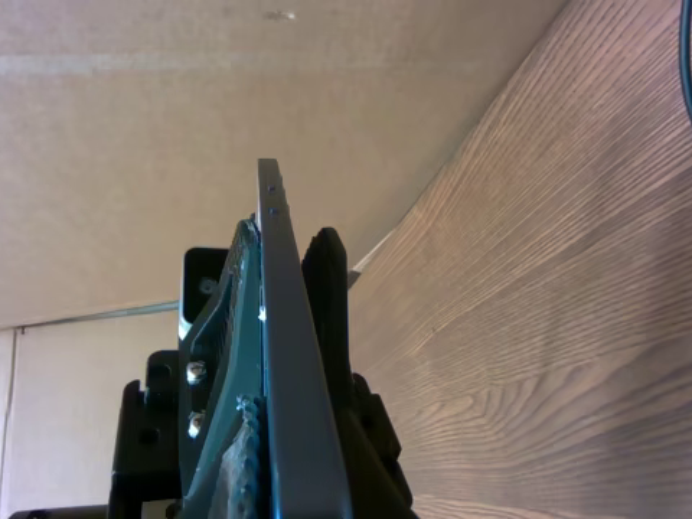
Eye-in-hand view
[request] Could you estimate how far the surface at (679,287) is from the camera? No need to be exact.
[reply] 32cm
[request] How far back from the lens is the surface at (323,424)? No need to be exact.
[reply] 7cm
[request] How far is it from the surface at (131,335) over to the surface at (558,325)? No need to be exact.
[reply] 87cm
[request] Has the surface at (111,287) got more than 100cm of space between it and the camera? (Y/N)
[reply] N
